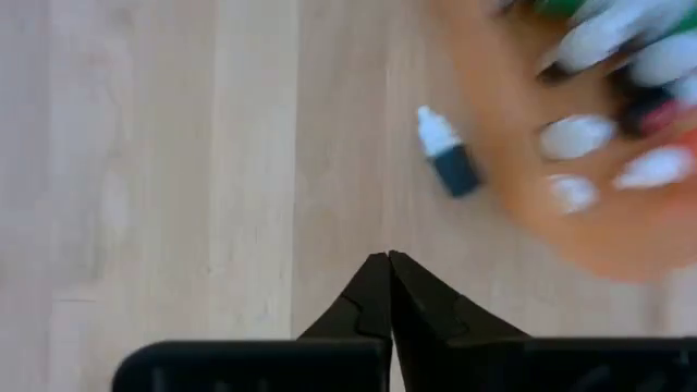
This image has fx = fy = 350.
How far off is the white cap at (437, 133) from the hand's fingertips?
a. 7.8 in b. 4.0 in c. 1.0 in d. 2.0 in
b. 4.0 in
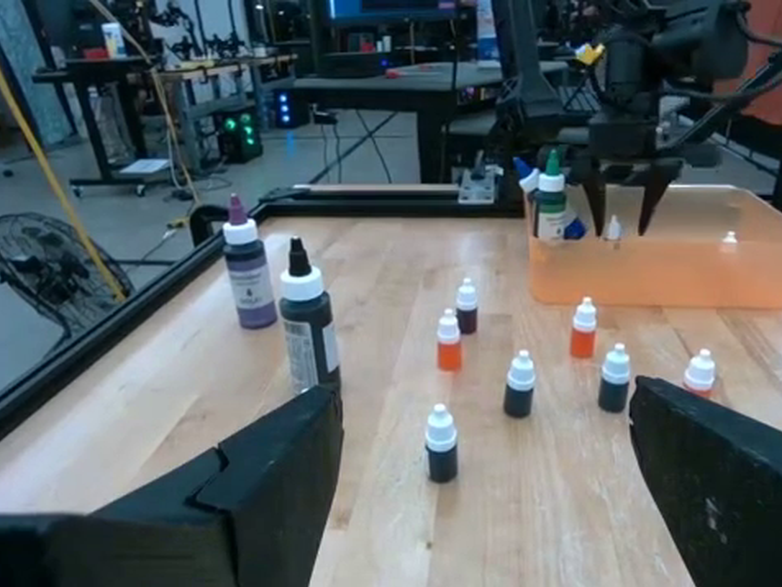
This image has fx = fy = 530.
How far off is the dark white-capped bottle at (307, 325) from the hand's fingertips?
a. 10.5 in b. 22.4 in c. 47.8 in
a. 10.5 in
